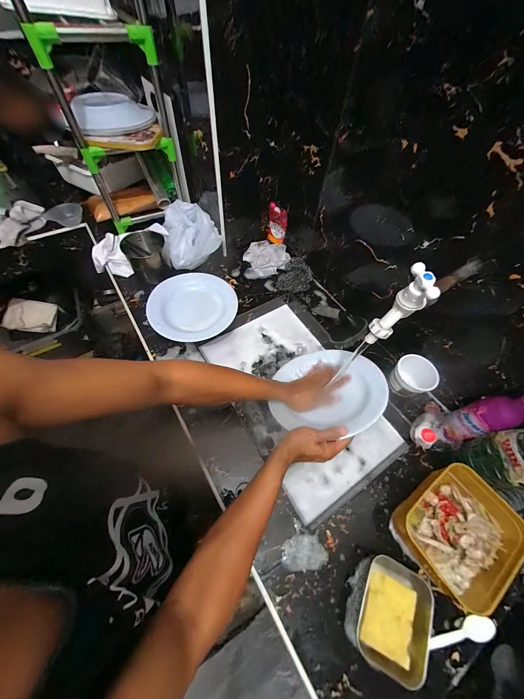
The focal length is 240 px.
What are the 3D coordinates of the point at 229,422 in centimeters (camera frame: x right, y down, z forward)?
(-7.8, 17.4, 58.1)

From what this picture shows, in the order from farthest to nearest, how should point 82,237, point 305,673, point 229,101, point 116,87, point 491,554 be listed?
1. point 82,237
2. point 116,87
3. point 229,101
4. point 491,554
5. point 305,673

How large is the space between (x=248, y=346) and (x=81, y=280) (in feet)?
2.707

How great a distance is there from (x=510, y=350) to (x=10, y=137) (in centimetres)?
147.2

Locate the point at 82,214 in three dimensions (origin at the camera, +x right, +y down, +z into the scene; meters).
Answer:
(-0.658, -0.497, 0.900)

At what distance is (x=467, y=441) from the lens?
0.530 metres

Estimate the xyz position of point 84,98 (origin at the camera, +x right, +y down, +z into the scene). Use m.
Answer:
(-0.473, -0.667, 0.652)

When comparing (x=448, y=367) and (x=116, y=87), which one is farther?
(x=116, y=87)

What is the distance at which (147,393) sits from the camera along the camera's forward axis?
0.352 meters

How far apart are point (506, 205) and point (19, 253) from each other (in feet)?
4.340

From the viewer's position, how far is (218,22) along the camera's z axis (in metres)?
0.445

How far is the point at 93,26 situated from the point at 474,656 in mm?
1365

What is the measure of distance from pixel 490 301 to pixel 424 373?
0.209 meters

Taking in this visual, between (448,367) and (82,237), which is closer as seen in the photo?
(448,367)

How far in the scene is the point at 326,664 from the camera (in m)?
0.392

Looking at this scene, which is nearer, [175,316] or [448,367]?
[448,367]

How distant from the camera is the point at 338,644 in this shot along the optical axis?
0.400 meters

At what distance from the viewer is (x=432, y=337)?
0.568 meters

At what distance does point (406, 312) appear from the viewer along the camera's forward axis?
1.082ft

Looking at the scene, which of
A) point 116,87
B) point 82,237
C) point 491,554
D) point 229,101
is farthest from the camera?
point 82,237

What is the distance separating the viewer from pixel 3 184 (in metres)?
0.831

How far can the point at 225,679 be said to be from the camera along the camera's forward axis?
737 millimetres

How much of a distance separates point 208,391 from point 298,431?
0.583ft
